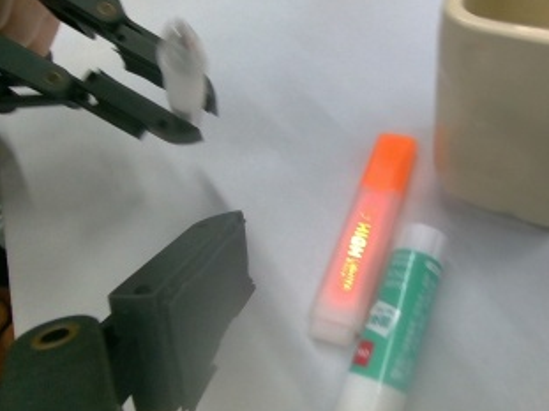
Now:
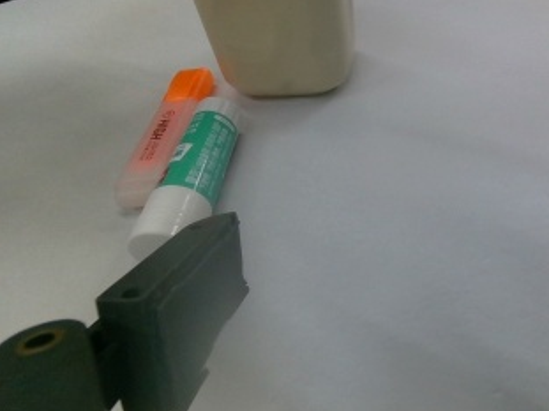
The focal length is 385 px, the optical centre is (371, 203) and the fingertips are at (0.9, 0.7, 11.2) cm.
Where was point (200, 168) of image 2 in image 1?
[405, 353]
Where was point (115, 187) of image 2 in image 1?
[309, 318]
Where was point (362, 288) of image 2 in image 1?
out of view
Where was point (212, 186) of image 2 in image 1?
[411, 371]
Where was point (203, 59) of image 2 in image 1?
[418, 109]
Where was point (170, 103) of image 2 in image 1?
[370, 193]
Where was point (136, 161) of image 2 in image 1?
[331, 289]
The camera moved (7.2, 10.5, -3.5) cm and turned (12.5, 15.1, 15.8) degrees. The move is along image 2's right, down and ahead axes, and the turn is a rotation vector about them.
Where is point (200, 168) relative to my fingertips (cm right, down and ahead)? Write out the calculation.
Same point in image 1: (405, 353)
Lens distortion: small
Without the rotation = (405, 353) rotated by (-12.5, -15.1, -15.8) degrees = (359, 456)
Disparity in y = 456 − 168 = 288 px
Pixels from centre = 456 − 203 = 253 px
Depth = (focal length × move down − pixels from centre × move ahead) ÷ disparity = (385 × 10.5 − 253 × (-3.5)) ÷ 288 = (4042.5 − (-885.5)) ÷ 288 = 4928 ÷ 288 = 17.1 cm
Right of the camera = (x − centre x) × depth ÷ focal length = (200 − 371) × 17.1 ÷ 385 = -7.6 cm
Down from the camera = (y − centre y) × depth ÷ focal length = (168 − 203) × 17.1 ÷ 385 = -1.6 cm
Offset = (right, down, depth) − fingertips = (-7.6, -1.6, 17.1) − (0.9, 0.7, 11.2) = (-8.5, -2.3, 5.9) cm
Is that point where the fingertips would close? no
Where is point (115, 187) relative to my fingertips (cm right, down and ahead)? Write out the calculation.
Same point in image 1: (309, 318)
Lens distortion: small
Without the rotation = (309, 318) rotated by (-12.5, -15.1, -15.8) degrees = (240, 461)
Disparity in y = 461 − 187 = 274 px
Pixels from centre = 461 − 203 = 258 px
Depth = (focal length × move down − pixels from centre × move ahead) ÷ disparity = (385 × 10.5 − 258 × (-3.5)) ÷ 274 = (4042.5 − (-903)) ÷ 274 = 4945.5 ÷ 274 = 18.0 cm
Right of the camera = (x − centre x) × depth ÷ focal length = (115 − 371) × 18.0 ÷ 385 = -12.0 cm
Down from the camera = (y − centre y) × depth ÷ focal length = (187 − 203) × 18.0 ÷ 385 = -0.7 cm
Offset = (right, down, depth) − fingertips = (-12.0, -0.7, 18.0) − (0.9, 0.7, 11.2) = (-12.9, -1.4, 6.8) cm
Is that point where the fingertips would close? no
